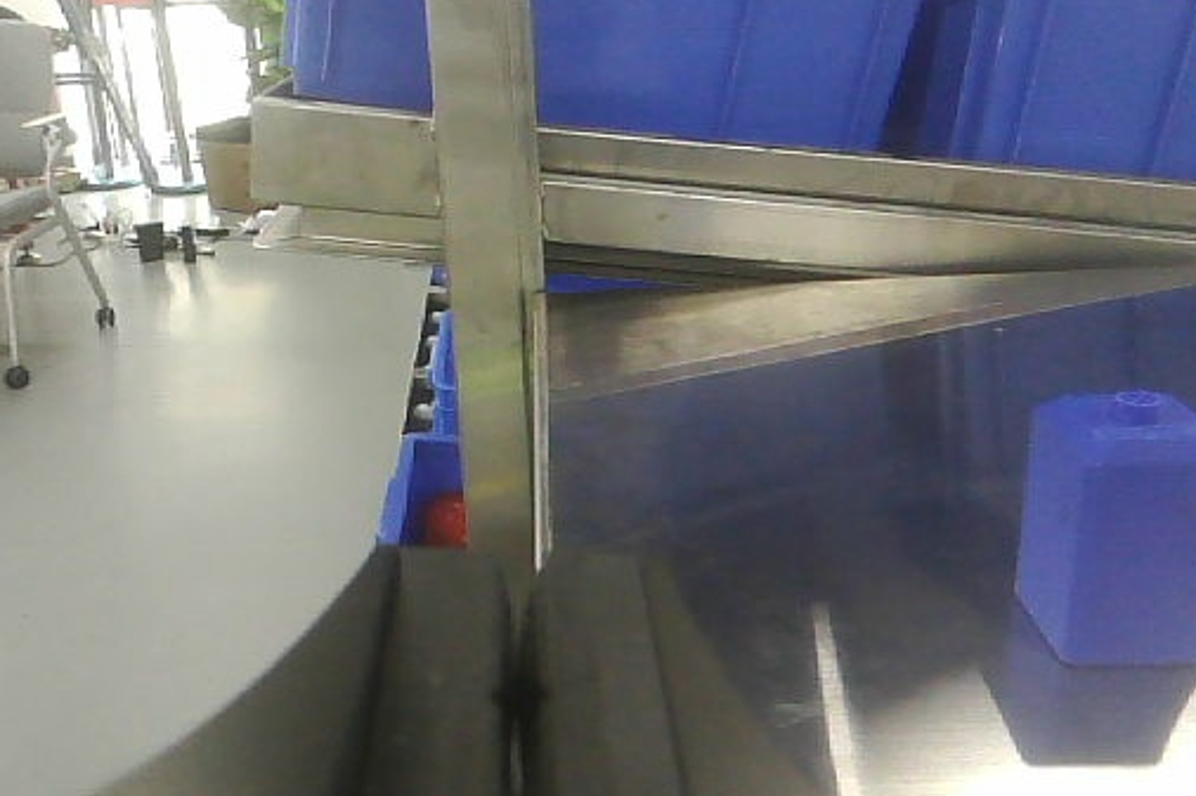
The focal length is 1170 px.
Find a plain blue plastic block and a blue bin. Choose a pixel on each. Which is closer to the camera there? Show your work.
Plain blue plastic block: at (1133, 478), depth ≈ 33.1 cm
Blue bin: at (1081, 57), depth ≈ 79.2 cm
Compare the depths: 33.1 < 79.2
Answer: plain blue plastic block
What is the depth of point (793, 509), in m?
0.458
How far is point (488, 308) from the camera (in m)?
0.744
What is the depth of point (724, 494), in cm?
47.3
